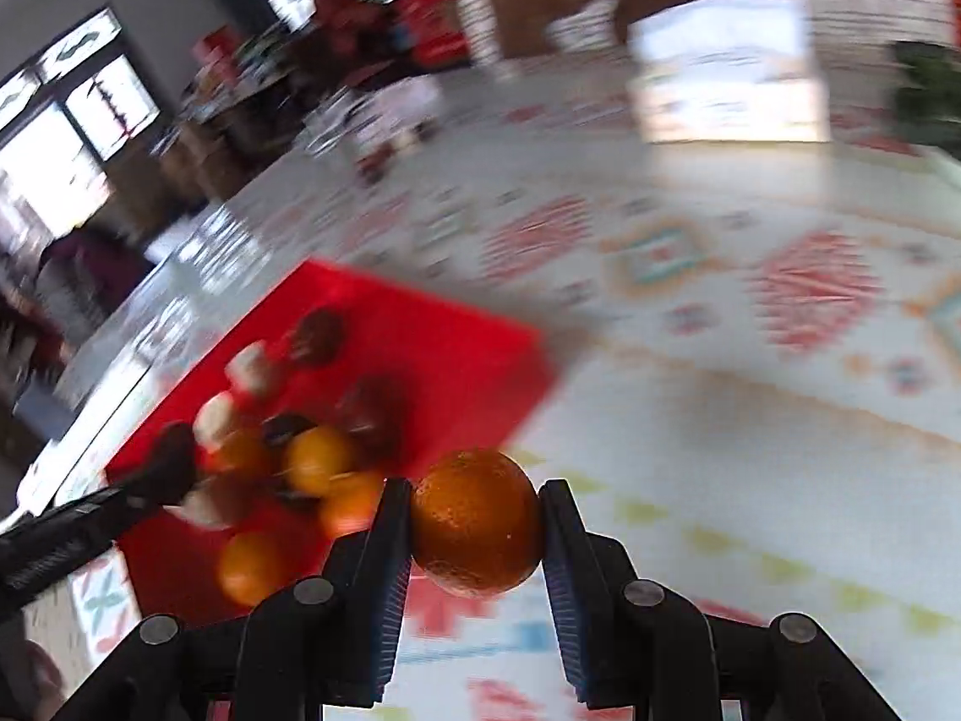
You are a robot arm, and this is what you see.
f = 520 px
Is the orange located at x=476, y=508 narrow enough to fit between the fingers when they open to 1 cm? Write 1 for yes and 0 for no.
0
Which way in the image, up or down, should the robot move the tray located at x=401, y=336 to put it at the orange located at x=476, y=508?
Down
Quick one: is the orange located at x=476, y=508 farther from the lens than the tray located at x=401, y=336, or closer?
Closer
